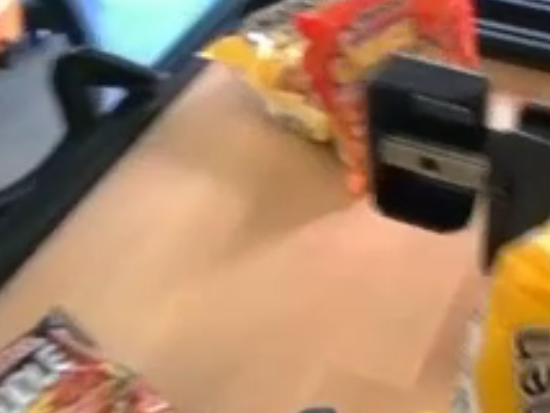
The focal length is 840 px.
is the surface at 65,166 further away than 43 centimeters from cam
yes

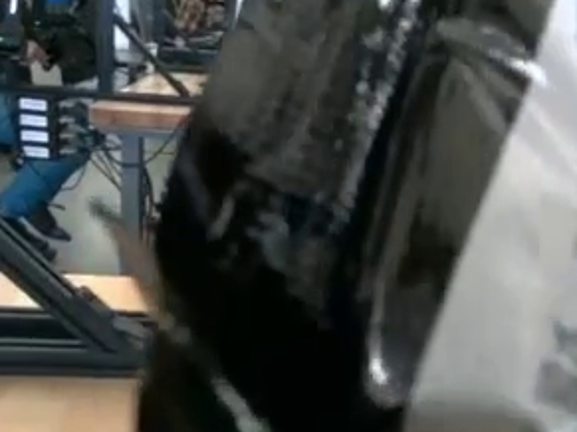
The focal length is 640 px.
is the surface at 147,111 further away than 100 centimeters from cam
yes

